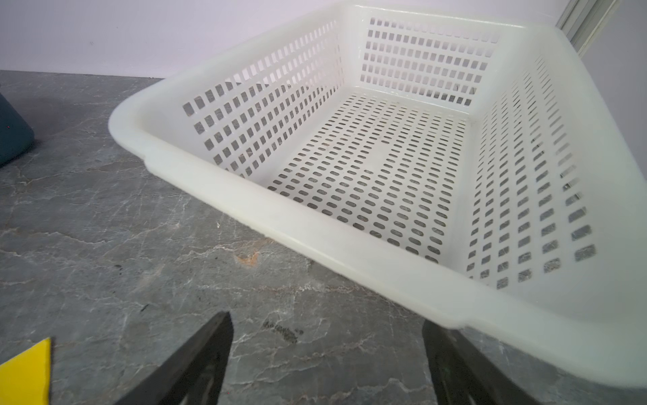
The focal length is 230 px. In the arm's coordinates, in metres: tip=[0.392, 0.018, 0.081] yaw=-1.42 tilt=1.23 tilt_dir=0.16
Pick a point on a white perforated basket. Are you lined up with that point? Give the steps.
White perforated basket: at (409, 141)
Spot straight below the gripper: (326, 359)
Error right in the image ~ 0.105 m
Error up in the image ~ 0.210 m
Image right, in the arm's axes = (cos(yaw), sin(yaw)) = (cos(-1.42), sin(-1.42)) = (0.150, -0.989)
Image up, in the arm's axes = (-sin(yaw), cos(yaw)) = (0.989, 0.150)
Move = error right * image right + error up * image up = 0.105 * (0.150, -0.989) + 0.210 * (0.989, 0.150) = (0.223, -0.072) m
Target = tip + move = (0.392, 0.018) + (0.223, -0.072) = (0.615, -0.054) m
Distance to move = sqrt(0.223**2 + (-0.072)**2) = 0.234 m
Lined up (within 0.02 m)? 0.234 >= 0.02, so no
